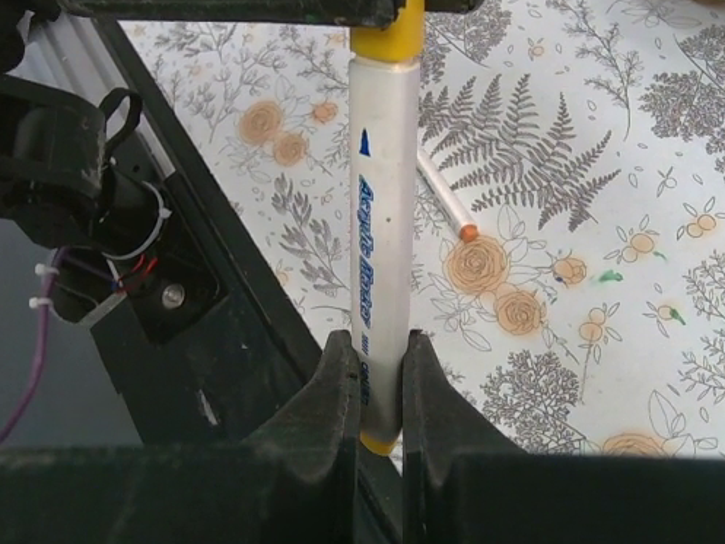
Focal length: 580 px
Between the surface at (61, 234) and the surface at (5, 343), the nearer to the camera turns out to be the surface at (61, 234).
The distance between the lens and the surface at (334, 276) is 39.5 centimeters.
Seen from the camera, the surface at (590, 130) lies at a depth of 35.9 centimeters.
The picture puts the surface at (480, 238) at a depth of 36.5 centimeters.
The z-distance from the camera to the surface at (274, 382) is 39.1 centimeters.
